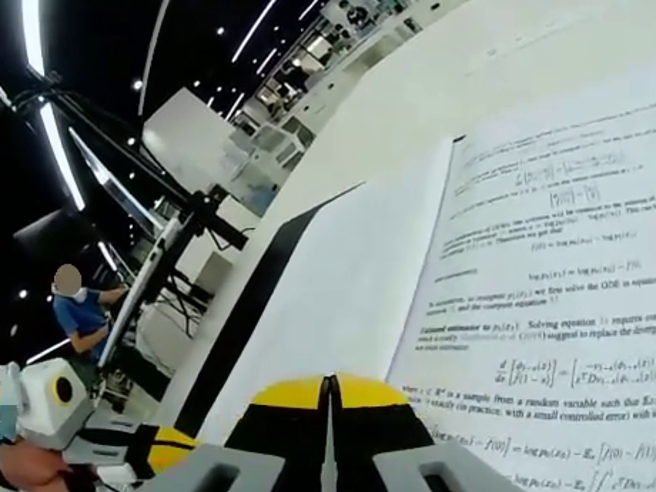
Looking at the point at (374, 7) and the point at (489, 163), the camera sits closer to the point at (489, 163).
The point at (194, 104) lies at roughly 409.5 cm from the camera.
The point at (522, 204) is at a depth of 11.2 cm.
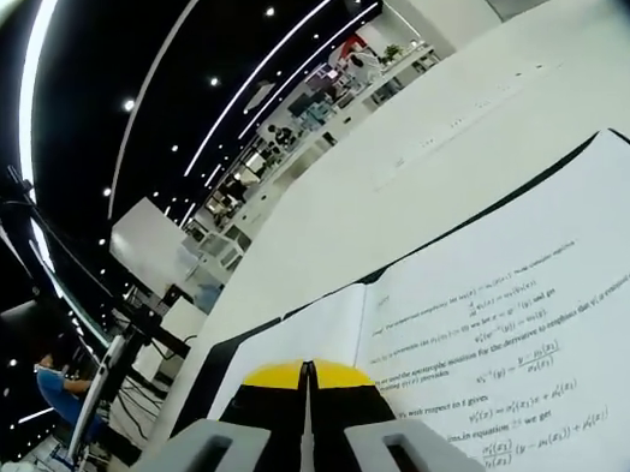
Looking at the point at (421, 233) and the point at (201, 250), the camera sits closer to the point at (421, 233).
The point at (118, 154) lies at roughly 259.8 cm from the camera.
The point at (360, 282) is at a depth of 18.7 cm.
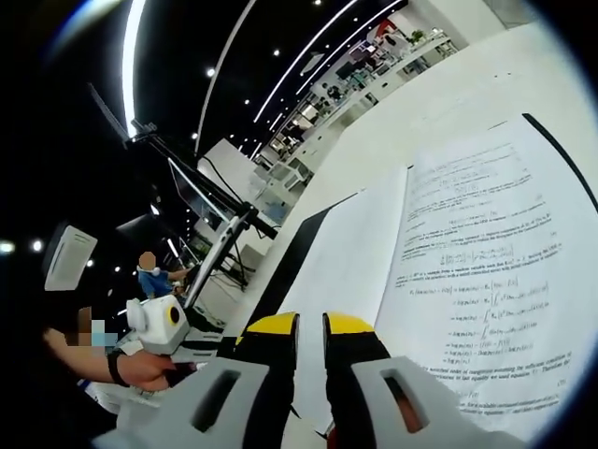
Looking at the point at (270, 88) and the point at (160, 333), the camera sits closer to the point at (160, 333).
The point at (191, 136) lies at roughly 321.6 cm from the camera.
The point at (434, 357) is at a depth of 7.8 cm.
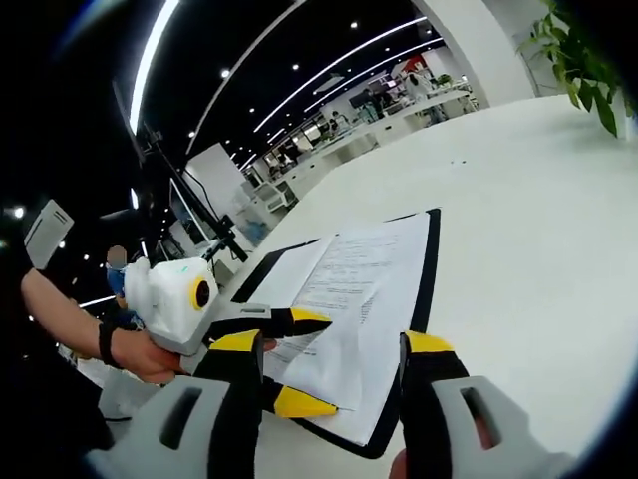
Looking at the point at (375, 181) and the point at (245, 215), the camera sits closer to the point at (375, 181).
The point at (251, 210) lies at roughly 389.2 cm from the camera.
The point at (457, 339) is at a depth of 13.6 cm.
